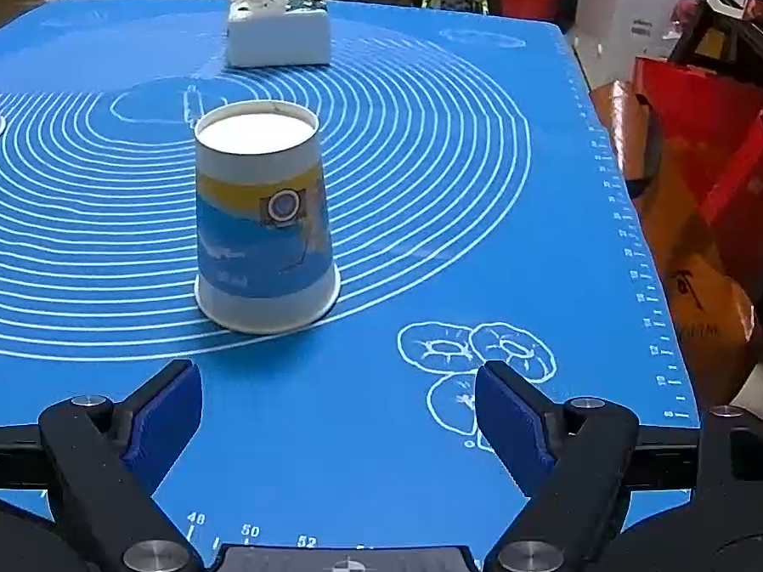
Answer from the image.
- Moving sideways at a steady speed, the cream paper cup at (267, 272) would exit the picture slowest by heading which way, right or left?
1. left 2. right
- 2
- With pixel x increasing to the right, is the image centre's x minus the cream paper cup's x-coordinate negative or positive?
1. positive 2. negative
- 1
